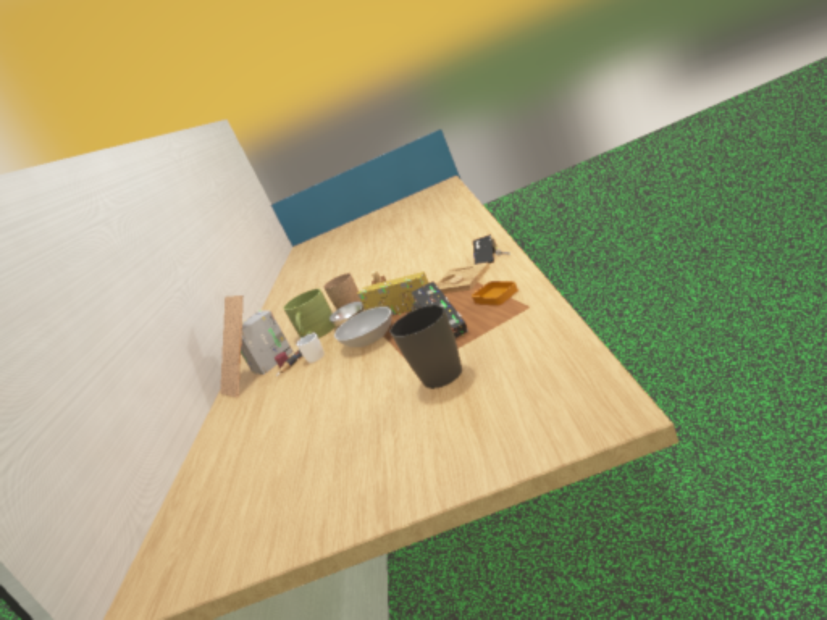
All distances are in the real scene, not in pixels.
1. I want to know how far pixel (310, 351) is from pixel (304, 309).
About 0.134 m
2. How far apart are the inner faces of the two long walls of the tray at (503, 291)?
About 0.060 m
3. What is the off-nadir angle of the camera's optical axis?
About 69°
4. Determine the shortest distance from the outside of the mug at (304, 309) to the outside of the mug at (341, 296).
About 0.025 m
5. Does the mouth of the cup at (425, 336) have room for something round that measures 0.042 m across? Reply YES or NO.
YES
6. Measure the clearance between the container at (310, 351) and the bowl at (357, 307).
About 0.073 m
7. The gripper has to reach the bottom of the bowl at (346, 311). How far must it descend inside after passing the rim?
About 0.026 m
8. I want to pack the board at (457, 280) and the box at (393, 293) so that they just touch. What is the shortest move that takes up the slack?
About 0.023 m
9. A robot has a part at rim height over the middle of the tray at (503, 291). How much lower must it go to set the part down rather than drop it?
About 0.016 m
